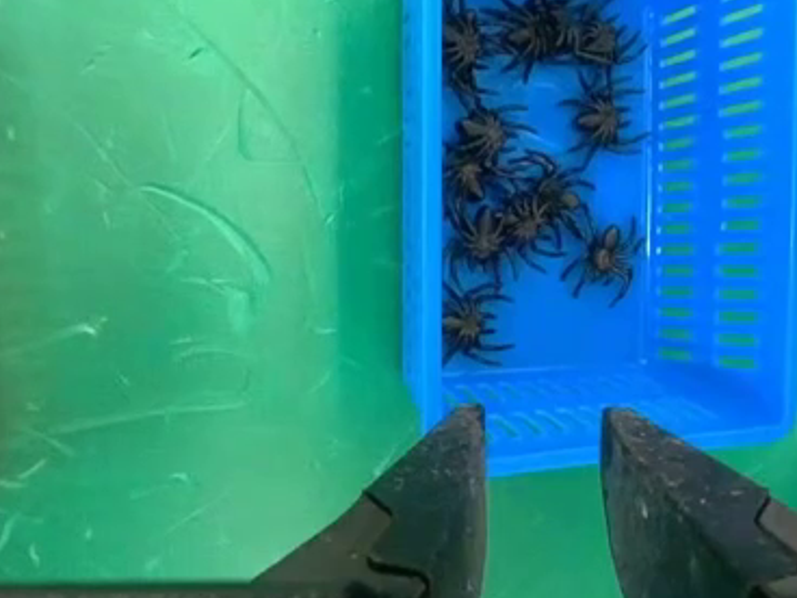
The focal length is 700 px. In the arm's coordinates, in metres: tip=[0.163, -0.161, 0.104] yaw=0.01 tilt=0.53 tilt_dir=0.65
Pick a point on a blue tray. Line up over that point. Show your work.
Blue tray: pixel (681, 354)
Going straight down, the gripper lands at: (424, 390)
Gap right in the image ≈ 0.102 m
Gap up in the image ≈ 0.001 m
Image right, in the arm's axes = (cos(yaw), sin(yaw)) = (cos(0.01), sin(0.01)) = (1.000, 0.010)
Image up, in the arm's axes = (-sin(yaw), cos(yaw)) = (-0.010, 1.000)
Move = gap right × image right + gap up × image up = 0.102 × (1.000, 0.010) + 0.001 × (-0.010, 1.000) = (0.102, 0.002) m
New position = tip + move = (0.163, -0.161) + (0.102, 0.002) = (0.265, -0.159) m
Distance to move = √(0.102² + 0.002²) = 0.102 m
Lined up before the move (within 0.02 m)? 0.102 ≥ 0.02, so no
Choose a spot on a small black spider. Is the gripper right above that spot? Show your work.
Small black spider: pixel (603, 115)
Going straight down, the gripper lands at: (424, 390)
Gap right in the image ≈ 0.079 m
Gap up in the image ≈ 0.079 m
Image right, in the arm's axes = (cos(yaw), sin(yaw)) = (cos(0.01), sin(0.01)) = (1.000, 0.010)
Image up, in the arm's axes = (-sin(yaw), cos(yaw)) = (-0.010, 1.000)
Move = gap right × image right + gap up × image up = 0.079 × (1.000, 0.010) + 0.079 × (-0.010, 1.000) = (0.078, 0.080) m
New position = tip + move = (0.163, -0.161) + (0.078, 0.080) = (0.241, -0.081) m
Distance to move = √(0.078² + 0.080²) = 0.112 m
Lined up (within 0.02 m)? 0.112 ≥ 0.02, so no
